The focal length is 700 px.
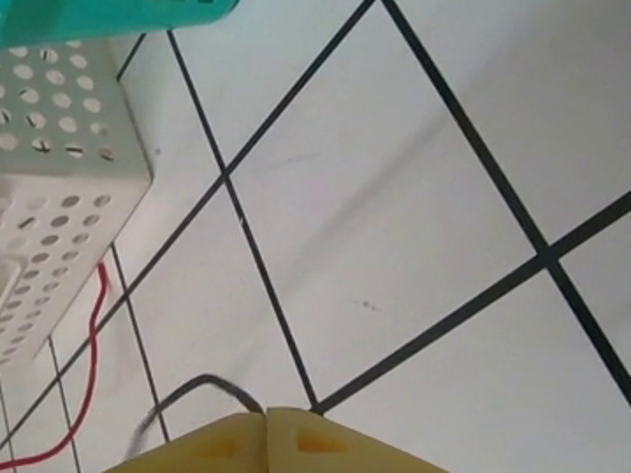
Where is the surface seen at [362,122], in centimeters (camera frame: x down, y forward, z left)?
(-3.7, 22.5, -1.5)

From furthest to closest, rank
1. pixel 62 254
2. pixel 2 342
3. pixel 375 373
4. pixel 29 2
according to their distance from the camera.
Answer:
pixel 2 342
pixel 62 254
pixel 375 373
pixel 29 2

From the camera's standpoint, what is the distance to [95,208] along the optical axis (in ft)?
1.03

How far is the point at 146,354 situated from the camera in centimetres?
32.7

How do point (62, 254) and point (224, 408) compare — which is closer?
point (224, 408)

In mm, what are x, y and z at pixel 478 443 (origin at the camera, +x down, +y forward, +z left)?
(56, 195, -43)

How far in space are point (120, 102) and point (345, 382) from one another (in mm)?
185

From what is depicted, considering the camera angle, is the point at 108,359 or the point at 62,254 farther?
the point at 108,359

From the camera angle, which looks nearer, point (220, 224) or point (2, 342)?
point (220, 224)

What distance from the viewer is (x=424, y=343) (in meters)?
0.21

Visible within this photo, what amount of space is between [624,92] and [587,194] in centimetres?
2.5

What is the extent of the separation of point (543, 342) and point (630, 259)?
30 millimetres

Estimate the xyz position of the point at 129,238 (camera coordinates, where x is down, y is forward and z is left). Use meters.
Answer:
(0.001, 0.339, 0.093)

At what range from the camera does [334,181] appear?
23.4 centimetres

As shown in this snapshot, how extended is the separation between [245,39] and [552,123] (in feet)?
0.45

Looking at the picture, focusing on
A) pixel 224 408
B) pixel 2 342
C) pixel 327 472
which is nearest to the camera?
pixel 327 472

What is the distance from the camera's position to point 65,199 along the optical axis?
11.64 inches

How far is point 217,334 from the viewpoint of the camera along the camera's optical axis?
284 mm

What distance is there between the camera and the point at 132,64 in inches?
13.30

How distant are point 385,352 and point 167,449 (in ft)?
0.48

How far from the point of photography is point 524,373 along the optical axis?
0.607 ft

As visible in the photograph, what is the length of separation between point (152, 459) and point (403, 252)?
145mm

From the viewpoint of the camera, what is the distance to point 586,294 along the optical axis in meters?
0.17
